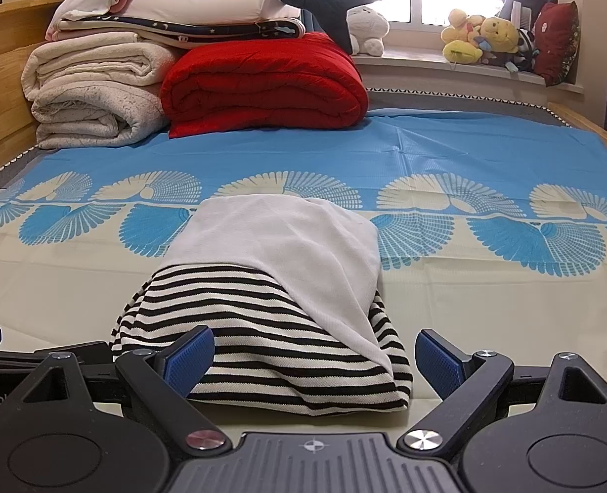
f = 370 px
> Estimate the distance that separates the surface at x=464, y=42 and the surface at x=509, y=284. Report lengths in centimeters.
~124.6 cm
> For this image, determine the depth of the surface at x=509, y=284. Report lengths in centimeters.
~43.4 cm
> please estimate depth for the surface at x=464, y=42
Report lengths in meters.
~1.236 m
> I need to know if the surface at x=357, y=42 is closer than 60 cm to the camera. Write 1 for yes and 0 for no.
0
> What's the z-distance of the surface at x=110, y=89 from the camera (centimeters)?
~93.4 cm
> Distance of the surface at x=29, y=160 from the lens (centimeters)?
~99.3 cm
